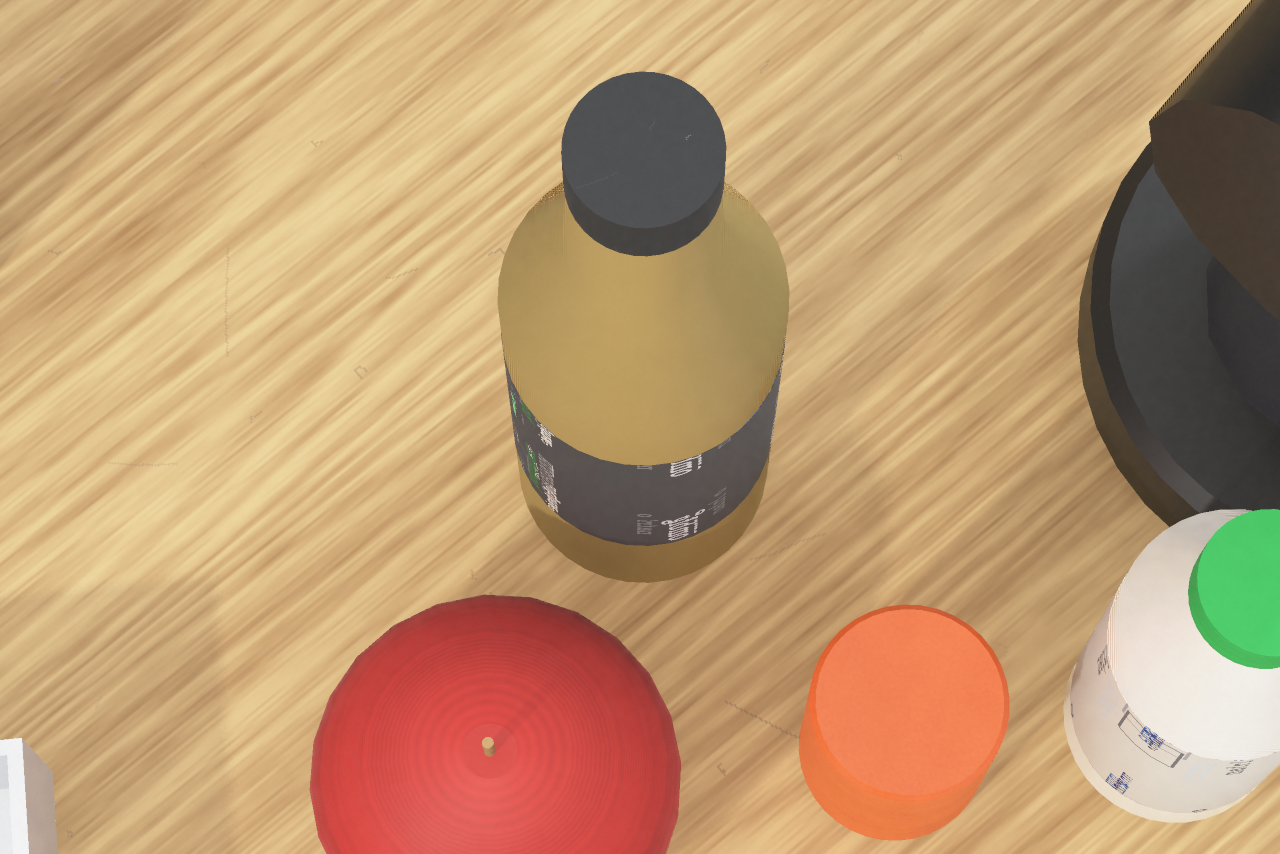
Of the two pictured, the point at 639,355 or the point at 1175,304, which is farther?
the point at 1175,304

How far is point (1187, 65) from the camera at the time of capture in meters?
0.933

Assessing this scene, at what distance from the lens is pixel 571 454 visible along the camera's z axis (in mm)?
796

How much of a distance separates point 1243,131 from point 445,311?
27.0 centimetres

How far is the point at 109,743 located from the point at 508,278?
0.189 meters

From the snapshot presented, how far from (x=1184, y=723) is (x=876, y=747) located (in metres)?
0.076

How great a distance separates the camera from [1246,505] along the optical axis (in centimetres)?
86.8

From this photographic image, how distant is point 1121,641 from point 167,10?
30.2 centimetres

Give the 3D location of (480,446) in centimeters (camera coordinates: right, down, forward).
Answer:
(-3.8, 0.5, 90.8)

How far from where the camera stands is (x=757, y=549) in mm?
902

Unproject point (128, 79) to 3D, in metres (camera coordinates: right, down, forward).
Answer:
(-0.126, -0.086, 0.932)

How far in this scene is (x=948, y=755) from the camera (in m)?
0.828

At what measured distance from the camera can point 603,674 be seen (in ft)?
2.714

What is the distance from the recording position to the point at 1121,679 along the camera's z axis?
798 millimetres

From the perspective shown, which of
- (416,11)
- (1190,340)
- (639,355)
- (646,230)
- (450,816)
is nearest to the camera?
(646,230)

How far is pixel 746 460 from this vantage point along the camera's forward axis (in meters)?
0.826

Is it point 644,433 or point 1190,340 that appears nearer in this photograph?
point 644,433
